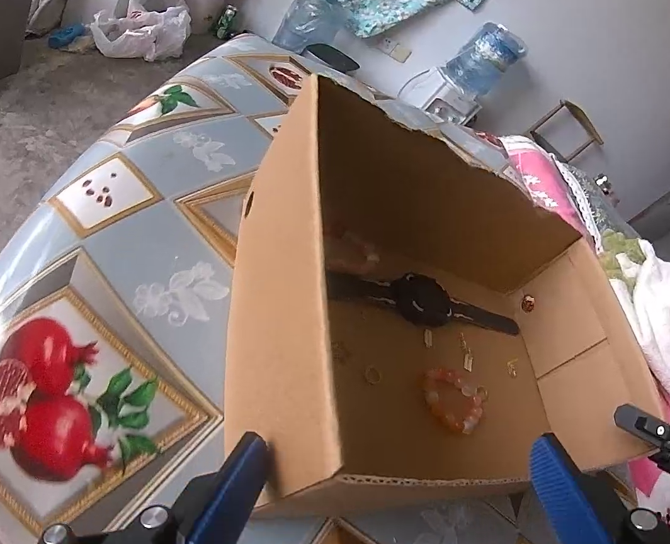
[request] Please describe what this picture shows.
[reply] A robotic gripper is positioned before an open box containing a dark wristwatch, a beaded bracelet and small pieces of jewellery, on a table covered with a fruit-patterned cloth.
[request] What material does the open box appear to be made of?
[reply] The box appears to be made of brown corrugated cardboard.
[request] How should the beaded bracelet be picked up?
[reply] Gently, without pulling on the beads.
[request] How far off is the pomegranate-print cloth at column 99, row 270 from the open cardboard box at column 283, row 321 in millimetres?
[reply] around 132 millimetres
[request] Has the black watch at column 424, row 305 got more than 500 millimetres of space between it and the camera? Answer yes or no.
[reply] no
